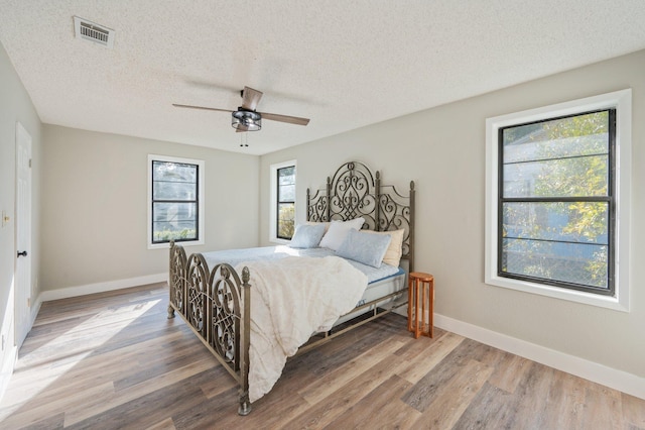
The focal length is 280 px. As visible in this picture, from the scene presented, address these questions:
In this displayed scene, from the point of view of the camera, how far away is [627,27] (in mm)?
1802

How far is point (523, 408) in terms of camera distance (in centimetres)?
194

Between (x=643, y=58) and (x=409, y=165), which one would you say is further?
(x=409, y=165)

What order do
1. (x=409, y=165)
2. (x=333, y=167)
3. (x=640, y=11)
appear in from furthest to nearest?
(x=333, y=167) > (x=409, y=165) > (x=640, y=11)

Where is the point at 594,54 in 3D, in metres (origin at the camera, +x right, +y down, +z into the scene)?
(2.07, -1.22, 2.11)

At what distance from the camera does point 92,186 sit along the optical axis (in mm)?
4281

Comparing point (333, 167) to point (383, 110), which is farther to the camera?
point (333, 167)

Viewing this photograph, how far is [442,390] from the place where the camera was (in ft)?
6.97

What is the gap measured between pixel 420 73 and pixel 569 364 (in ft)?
9.19

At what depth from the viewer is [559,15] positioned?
1.70m

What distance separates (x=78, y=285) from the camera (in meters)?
4.18

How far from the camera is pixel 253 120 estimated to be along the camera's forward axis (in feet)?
8.98

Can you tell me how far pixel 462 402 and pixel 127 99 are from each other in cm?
421

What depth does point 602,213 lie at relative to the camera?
7.52 feet

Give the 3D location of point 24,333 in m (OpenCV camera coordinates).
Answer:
(-3.03, 1.20, 2.81)

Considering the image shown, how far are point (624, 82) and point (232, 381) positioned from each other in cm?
383

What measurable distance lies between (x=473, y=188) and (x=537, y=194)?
55 cm

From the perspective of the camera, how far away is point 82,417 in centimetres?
180

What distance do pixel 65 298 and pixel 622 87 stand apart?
22.1 ft

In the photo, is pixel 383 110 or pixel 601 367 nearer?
pixel 601 367

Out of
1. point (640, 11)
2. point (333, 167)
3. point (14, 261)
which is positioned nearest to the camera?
point (640, 11)

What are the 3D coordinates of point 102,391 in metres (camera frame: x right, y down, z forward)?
(-1.64, 1.31, 2.06)

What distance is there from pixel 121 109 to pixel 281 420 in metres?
3.71
